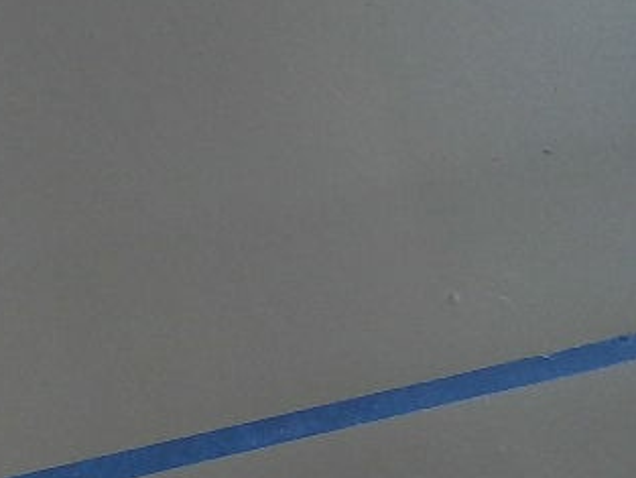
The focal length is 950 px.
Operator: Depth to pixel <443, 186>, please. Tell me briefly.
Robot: Pixel <443, 186> lies at roughly 37.3 cm from the camera.
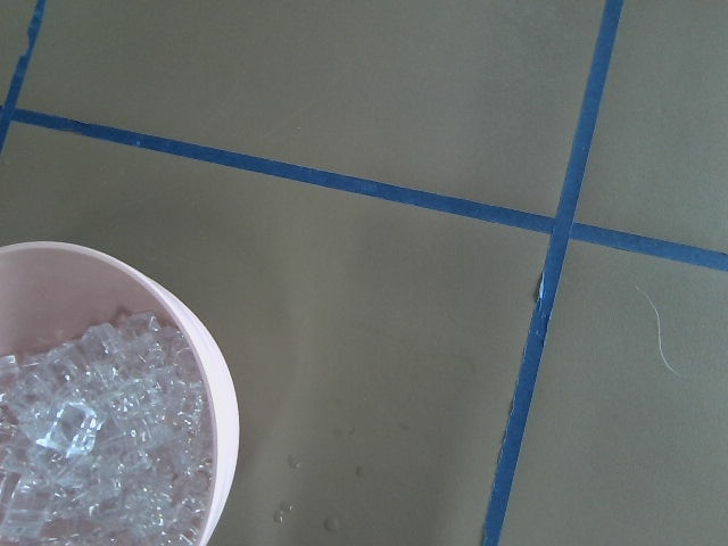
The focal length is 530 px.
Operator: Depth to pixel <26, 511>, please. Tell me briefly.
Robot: Pixel <26, 511> lies at roughly 30.0 cm from the camera.
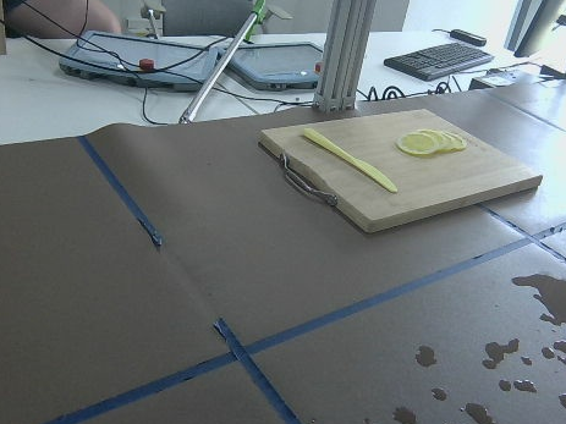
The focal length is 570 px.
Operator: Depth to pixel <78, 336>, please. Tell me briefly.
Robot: Pixel <78, 336> lies at roughly 44.5 cm from the camera.
